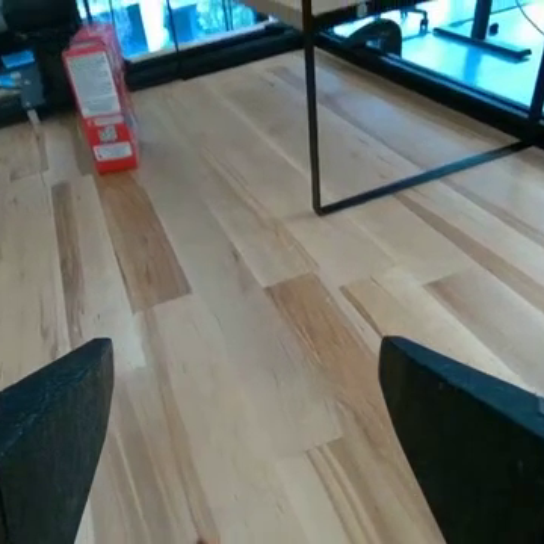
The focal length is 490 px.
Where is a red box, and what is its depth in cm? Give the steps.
Position in the image: (94, 53)
Opposite edges: (78, 103), (127, 92)
Apparent span = √((127 - 78)² + (103 - 92)²) = 50 px
True span ≈ 4.7 cm
Depth = focal length × true span / apparent span = 490 × 4.7 / 50 = 46.1 cm
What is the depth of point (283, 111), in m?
0.562
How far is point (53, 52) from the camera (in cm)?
64.0
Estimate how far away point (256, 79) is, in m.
0.657
